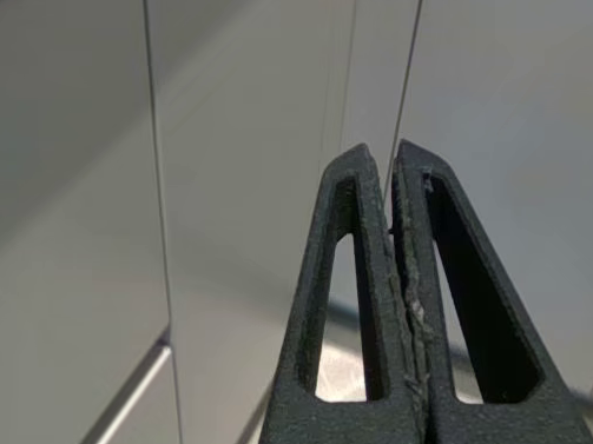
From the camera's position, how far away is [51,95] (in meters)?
0.365

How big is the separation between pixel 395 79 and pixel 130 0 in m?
0.444

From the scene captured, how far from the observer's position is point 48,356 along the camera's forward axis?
45.3cm

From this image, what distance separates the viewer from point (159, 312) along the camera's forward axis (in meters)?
0.574

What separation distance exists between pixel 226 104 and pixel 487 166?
0.375m

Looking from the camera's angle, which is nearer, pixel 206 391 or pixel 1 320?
pixel 1 320

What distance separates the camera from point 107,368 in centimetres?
52.8

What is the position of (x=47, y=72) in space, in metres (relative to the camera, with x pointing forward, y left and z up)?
(0.357, 0.115, 0.070)

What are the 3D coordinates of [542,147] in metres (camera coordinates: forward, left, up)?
(0.778, -0.252, 0.076)

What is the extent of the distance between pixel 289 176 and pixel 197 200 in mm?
171

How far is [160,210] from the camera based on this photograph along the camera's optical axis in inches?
20.34

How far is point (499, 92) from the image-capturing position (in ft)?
2.487

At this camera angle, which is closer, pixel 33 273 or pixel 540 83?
pixel 33 273

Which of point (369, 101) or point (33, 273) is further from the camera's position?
point (369, 101)

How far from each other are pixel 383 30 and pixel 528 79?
0.496 feet

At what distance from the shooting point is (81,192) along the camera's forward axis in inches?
16.59

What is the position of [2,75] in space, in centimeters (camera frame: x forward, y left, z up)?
(33.2, 12.6, 6.3)

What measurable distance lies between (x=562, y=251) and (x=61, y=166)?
2.041 ft

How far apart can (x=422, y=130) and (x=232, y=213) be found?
287 millimetres

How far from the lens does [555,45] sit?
2.308 feet

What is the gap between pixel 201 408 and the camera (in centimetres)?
72.7
